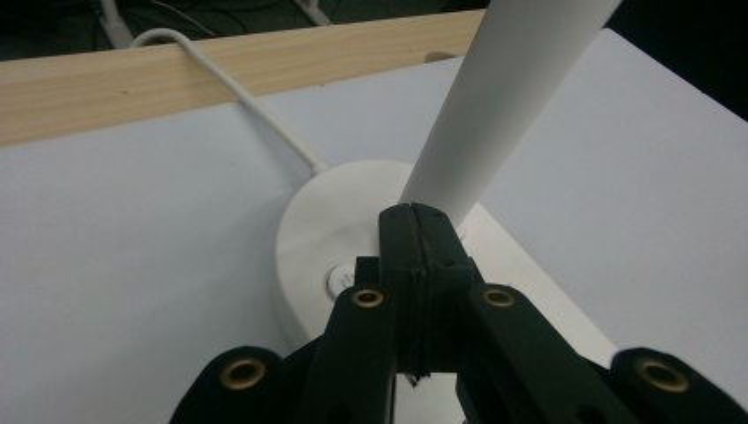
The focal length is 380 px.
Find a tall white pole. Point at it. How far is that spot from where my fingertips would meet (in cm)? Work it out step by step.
Where the fingertips would meet: at (406, 237), depth ~ 11.4 cm
Tall white pole: at (537, 34), depth ~ 7.2 cm
Forward = object depth - fingertip depth = 7.2 - 11.4 = -4.2 cm
Right of the fingertips ~ 2.1 cm
Down from the fingertips ~ -4.1 cm
Straight-line distance = sqrt(forward**2 + right**2 + down**2) = sqrt((-4.2)**2 + 2.1**2 + (-4.1)**2) = 6.2 cm
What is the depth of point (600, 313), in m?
0.196
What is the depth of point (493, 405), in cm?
6.3
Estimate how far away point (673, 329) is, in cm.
20.2
